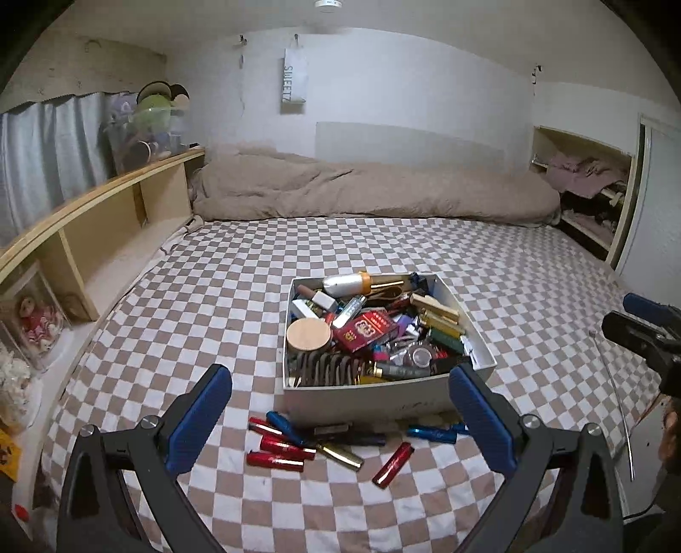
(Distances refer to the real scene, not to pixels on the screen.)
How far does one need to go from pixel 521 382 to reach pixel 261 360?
51.2cm

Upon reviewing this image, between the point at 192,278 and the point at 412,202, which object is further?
the point at 412,202

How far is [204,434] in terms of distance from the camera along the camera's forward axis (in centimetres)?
7.7

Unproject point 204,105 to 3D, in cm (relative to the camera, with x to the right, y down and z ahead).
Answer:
(-67.4, -94.5, 95.0)

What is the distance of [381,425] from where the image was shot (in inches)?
14.18

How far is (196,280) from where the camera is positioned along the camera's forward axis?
0.64m

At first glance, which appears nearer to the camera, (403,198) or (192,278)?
(192,278)

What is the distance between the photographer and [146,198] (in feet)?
2.89

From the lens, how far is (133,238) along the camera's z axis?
0.82 meters

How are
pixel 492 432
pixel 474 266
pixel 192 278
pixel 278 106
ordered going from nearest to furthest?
pixel 492 432 → pixel 192 278 → pixel 474 266 → pixel 278 106

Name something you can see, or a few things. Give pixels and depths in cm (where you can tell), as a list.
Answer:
- wooden shelf [107,221]
- hanging paper bag [295,80]: 87.9 cm
- white box [362,404]: 32.4 cm
- lone red lighter [391,464]: 29.7 cm
- checked sheet [191,306]: 55.7 cm
- beige duvet [362,186]: 106.4 cm

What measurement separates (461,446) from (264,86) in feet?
4.90

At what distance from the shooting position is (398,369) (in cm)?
33.3

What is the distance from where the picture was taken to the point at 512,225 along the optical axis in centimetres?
108.8

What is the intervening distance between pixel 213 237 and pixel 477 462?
98.9cm

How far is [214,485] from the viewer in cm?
24.6

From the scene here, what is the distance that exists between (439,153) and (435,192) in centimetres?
39.2

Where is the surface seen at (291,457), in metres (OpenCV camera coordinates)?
(-0.064, 0.229, 0.304)
